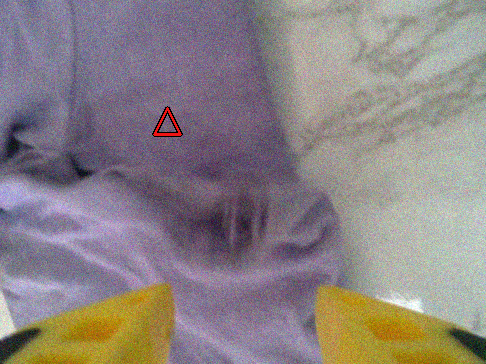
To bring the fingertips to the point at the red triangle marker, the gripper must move two inches to the left, one inch up and three inches forward.
